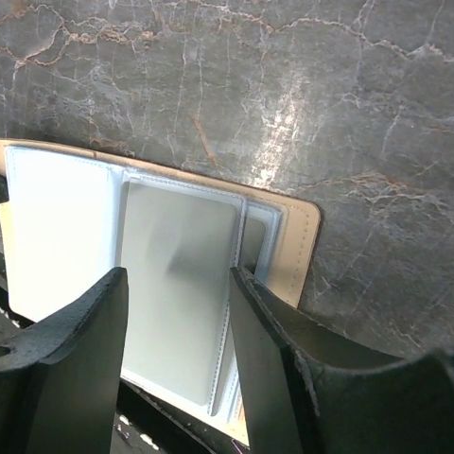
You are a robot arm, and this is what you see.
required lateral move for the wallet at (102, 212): left
